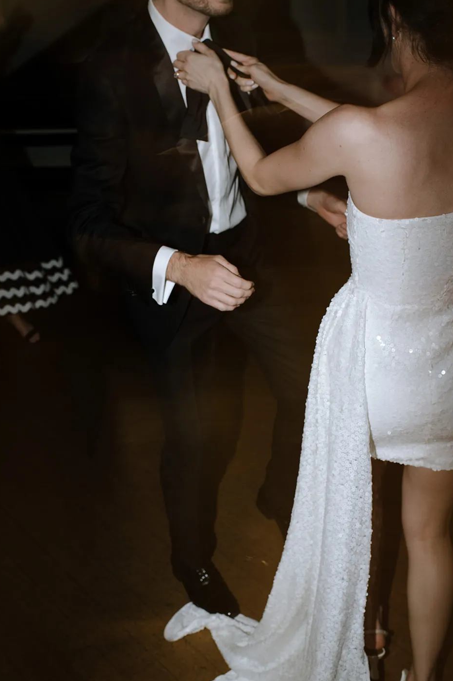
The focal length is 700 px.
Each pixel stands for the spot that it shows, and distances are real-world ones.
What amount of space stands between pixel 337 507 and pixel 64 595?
2.54 ft

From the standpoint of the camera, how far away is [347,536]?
1.17 meters

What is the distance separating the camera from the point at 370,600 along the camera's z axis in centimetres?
144

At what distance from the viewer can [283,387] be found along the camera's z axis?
1.65m

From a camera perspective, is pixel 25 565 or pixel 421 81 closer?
pixel 421 81

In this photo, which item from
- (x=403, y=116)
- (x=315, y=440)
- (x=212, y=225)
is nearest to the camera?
(x=403, y=116)

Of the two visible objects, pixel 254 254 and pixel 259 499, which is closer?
pixel 254 254

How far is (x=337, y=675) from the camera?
124 cm

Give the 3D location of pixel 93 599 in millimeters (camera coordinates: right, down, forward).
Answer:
(-301, 586, 1600)

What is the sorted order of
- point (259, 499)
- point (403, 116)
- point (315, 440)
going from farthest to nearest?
point (259, 499) > point (315, 440) > point (403, 116)

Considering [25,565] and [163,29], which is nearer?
[163,29]

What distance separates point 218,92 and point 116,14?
12.0 inches

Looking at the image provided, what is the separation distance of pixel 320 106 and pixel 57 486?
1.27 m

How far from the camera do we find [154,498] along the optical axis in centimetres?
194

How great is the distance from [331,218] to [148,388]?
1.24 m

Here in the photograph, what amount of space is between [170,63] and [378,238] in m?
0.57

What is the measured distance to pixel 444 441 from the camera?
3.78 ft

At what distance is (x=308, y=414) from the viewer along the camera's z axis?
1.22 meters

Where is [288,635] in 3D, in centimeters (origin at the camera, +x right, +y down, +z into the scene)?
(12, 56, 134)

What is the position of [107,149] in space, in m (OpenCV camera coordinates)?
(-0.22, -0.35, 1.29)

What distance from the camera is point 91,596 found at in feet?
5.28

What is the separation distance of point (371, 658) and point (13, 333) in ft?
6.63

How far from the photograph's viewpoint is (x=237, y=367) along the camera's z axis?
2597mm
